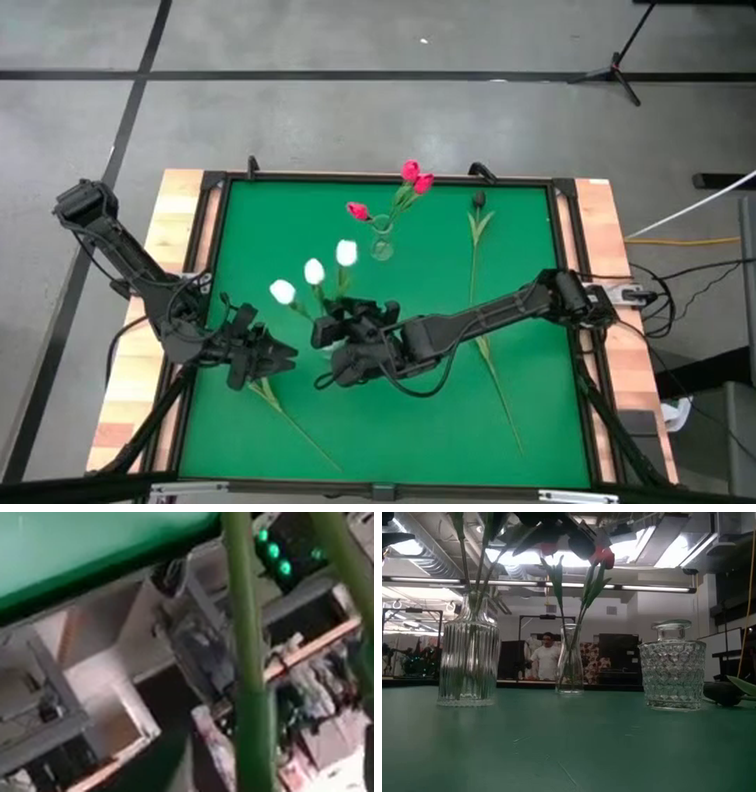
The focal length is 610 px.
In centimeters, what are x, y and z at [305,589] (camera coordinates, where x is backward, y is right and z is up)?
(-347.5, 68.0, 35.5)

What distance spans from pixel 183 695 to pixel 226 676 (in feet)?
6.00

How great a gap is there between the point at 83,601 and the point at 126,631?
11.424 ft

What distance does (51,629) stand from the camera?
3.25 meters

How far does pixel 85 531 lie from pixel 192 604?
3.25 metres

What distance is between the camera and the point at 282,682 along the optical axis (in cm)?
357.8

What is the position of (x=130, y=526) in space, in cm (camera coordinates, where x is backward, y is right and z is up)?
(-53.6, -4.9, 11.0)

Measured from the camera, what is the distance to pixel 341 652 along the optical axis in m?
3.75

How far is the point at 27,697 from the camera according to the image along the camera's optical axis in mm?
3421

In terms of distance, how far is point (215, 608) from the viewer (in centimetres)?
347.1

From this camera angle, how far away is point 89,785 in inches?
118.00

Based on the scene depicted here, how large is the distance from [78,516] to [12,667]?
10.212ft

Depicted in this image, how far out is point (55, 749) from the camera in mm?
3232

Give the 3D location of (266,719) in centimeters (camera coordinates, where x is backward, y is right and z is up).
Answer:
(-10.0, 1.3, -1.1)

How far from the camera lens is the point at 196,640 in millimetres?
3879

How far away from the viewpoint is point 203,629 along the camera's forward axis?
149.56 inches
